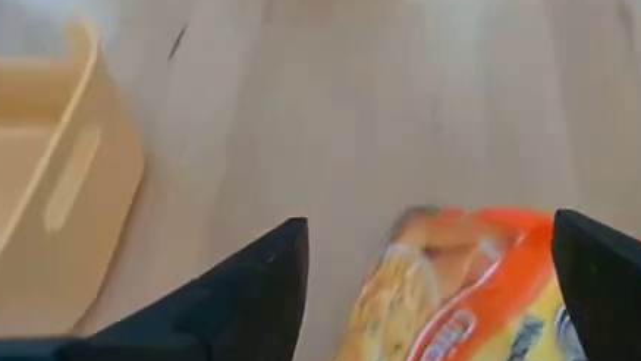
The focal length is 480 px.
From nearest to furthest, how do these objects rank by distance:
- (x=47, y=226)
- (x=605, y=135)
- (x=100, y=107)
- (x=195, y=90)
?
(x=47, y=226) → (x=100, y=107) → (x=605, y=135) → (x=195, y=90)

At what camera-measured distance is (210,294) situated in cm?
7.3

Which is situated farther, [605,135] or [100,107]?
[605,135]

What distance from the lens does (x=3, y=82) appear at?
10.45 inches

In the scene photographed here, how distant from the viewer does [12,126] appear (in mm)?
292

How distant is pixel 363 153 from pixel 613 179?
13.1 centimetres

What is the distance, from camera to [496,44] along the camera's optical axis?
28.3 centimetres

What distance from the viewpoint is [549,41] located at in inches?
10.97

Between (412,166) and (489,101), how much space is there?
0.202 feet

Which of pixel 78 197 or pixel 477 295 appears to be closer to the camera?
pixel 477 295

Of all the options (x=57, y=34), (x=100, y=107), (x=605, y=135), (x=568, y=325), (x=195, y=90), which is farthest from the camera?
(x=57, y=34)

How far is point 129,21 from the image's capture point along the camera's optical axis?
335mm

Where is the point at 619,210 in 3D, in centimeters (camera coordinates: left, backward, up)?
(-14.8, -22.2, -1.5)

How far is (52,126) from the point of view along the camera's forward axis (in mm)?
288

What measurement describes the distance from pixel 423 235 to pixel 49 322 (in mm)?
157

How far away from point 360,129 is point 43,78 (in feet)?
0.538

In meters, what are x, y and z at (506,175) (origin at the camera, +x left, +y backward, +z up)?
(-0.097, -0.240, 0.003)

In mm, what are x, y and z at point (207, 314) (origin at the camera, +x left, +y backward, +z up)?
(15, -67, -18)

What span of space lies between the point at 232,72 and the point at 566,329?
230 millimetres

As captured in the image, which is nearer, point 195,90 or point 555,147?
point 555,147

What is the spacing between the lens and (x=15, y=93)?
0.889 ft

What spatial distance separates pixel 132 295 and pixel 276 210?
3.04 inches

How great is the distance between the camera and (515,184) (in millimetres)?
237
